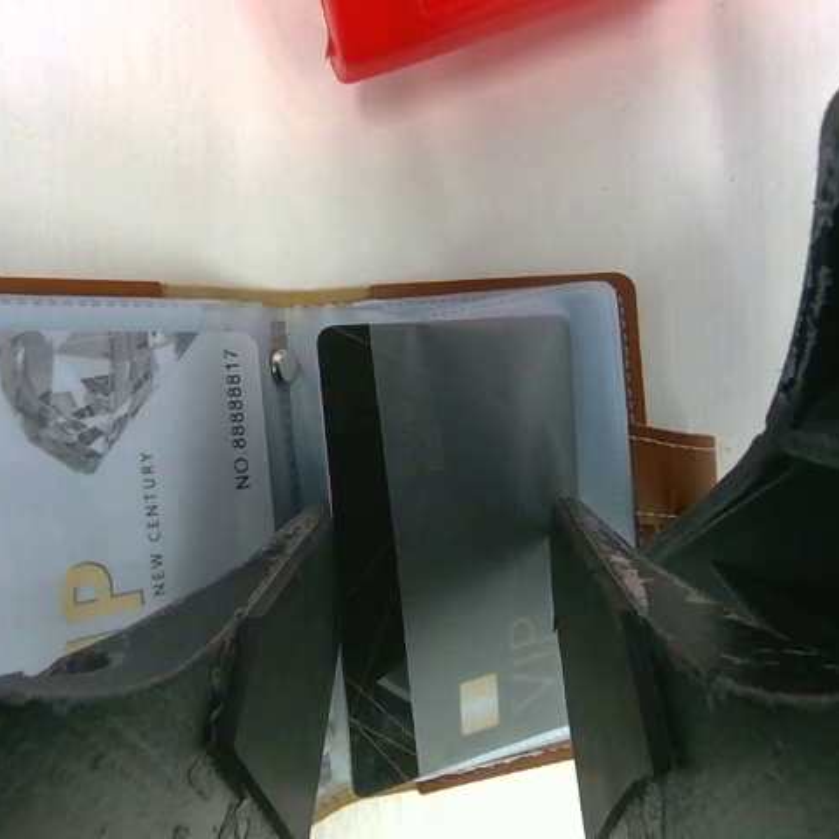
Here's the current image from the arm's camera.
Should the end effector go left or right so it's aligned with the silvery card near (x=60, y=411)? left
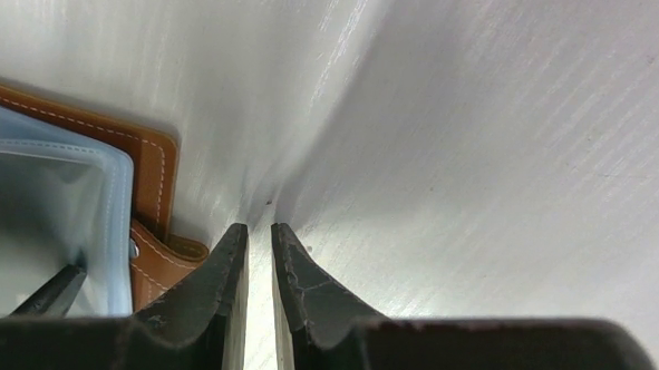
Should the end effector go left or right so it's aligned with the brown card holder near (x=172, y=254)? left
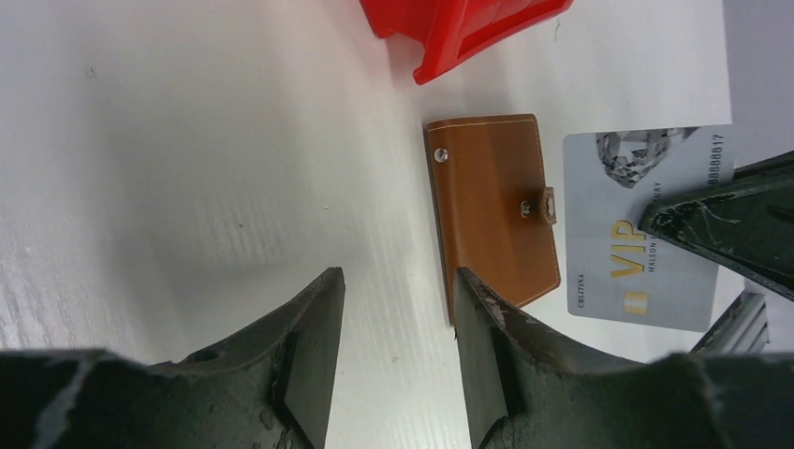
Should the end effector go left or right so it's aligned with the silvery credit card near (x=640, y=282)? right
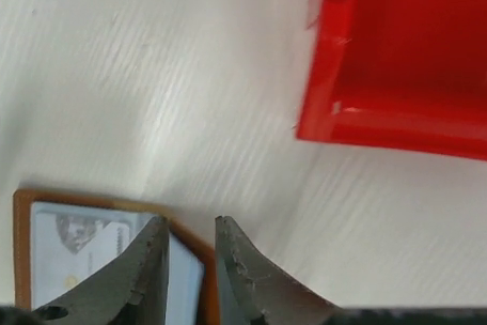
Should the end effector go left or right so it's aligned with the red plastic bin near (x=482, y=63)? right
